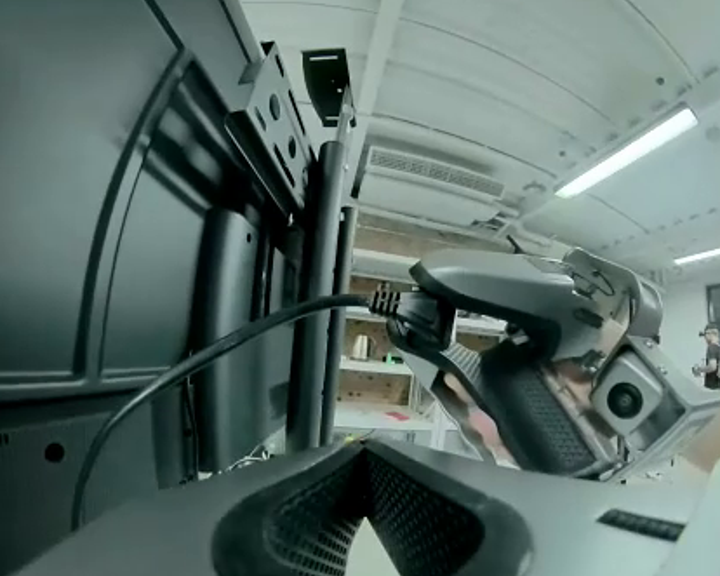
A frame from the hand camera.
distance from camera to the spot at (x=555, y=411) - 11.5 centimeters
farther from camera (the spot at (x=317, y=296) vs the spot at (x=392, y=481)) - The spot at (x=317, y=296)
farther of the spot at (x=317, y=439) and the spot at (x=404, y=416) - The spot at (x=404, y=416)
farther from viewpoint the spot at (x=468, y=221) vs the spot at (x=251, y=314) - The spot at (x=468, y=221)
measured distance the spot at (x=468, y=221) to the spot at (x=404, y=416) - 214.0 centimeters
